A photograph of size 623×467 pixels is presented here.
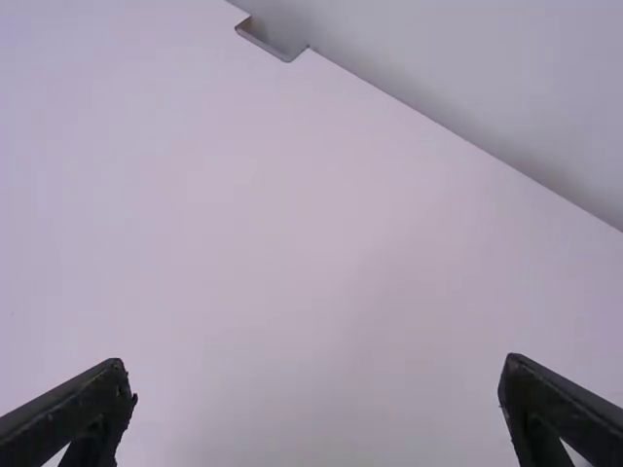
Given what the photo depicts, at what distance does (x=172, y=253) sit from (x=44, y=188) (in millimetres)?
98

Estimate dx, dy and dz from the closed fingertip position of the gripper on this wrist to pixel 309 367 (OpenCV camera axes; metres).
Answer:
(-0.003, 0.041, 0.129)

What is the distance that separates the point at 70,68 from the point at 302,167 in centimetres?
20.1

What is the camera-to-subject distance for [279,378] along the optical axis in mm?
218

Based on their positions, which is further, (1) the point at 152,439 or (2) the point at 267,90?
(2) the point at 267,90

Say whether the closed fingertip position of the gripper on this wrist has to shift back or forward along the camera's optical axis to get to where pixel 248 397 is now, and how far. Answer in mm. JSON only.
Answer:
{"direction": "forward", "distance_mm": 116}

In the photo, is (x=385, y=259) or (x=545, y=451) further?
(x=385, y=259)

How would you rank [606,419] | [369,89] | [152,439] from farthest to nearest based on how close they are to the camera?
[369,89]
[152,439]
[606,419]

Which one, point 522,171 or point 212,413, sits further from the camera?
point 522,171

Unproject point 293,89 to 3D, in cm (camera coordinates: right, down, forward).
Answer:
(-1.7, -12.8, 32.6)

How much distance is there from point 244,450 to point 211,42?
1.059 ft

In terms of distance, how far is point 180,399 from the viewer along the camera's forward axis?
0.20 m

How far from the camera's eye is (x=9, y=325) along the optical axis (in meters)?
0.21

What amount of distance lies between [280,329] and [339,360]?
4.0cm

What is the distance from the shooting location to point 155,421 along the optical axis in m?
0.20

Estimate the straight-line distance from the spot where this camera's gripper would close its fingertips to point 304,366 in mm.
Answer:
135

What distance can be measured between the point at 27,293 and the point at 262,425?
154mm

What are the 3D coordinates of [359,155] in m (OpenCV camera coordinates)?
(0.037, -0.066, 0.304)

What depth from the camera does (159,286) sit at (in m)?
0.23

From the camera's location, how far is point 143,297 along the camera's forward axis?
0.744 ft

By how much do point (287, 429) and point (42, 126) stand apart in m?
0.26

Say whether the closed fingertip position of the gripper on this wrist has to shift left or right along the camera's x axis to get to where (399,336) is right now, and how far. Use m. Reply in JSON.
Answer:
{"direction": "right", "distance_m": 0.054}

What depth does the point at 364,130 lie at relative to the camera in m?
0.32

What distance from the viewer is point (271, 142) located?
0.30 m

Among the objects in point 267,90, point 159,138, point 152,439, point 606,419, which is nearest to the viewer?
point 606,419

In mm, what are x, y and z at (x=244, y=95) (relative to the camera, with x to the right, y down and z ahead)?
(-56, -117, 314)

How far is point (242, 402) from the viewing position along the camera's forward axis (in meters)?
0.21
